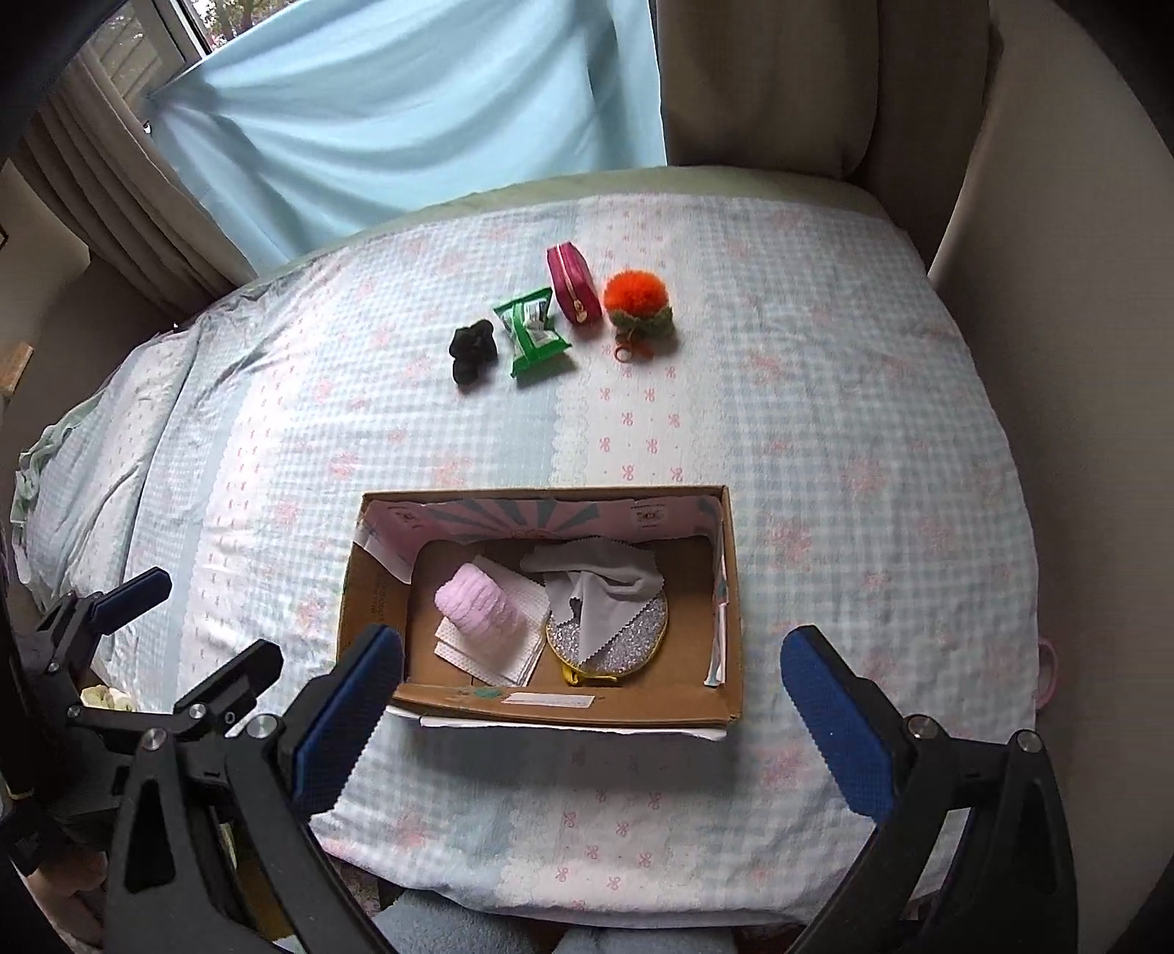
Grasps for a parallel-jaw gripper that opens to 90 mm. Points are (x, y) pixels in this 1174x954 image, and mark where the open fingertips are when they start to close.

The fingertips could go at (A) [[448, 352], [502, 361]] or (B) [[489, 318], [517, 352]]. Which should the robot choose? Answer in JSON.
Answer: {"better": "A", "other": "slips"}

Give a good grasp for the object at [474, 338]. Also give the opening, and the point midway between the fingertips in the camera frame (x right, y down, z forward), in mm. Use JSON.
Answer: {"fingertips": [[448, 362], [495, 361]], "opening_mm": 66, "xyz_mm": [-141, -169, 513]}

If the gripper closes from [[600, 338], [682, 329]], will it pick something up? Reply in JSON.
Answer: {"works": false, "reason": "slips"}

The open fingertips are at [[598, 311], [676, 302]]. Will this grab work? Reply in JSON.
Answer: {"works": true}

